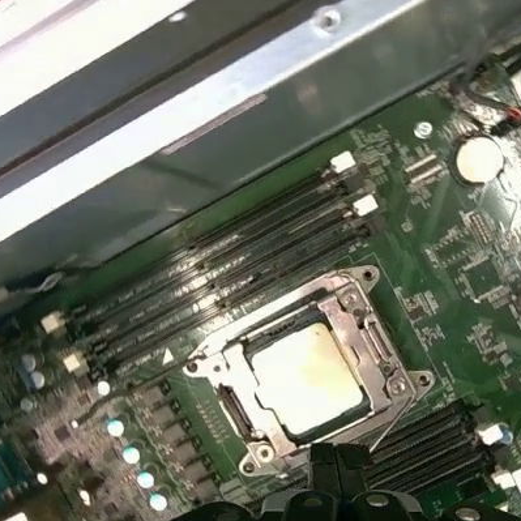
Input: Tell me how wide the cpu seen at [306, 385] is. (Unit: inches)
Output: around 1.7 inches
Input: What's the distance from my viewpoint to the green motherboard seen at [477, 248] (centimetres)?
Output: around 23.9 centimetres
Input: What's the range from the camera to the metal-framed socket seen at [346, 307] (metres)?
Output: around 0.238 metres
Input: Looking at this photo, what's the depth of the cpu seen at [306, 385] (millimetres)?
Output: around 240 millimetres
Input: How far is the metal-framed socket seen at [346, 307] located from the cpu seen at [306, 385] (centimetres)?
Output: around 4.1 centimetres
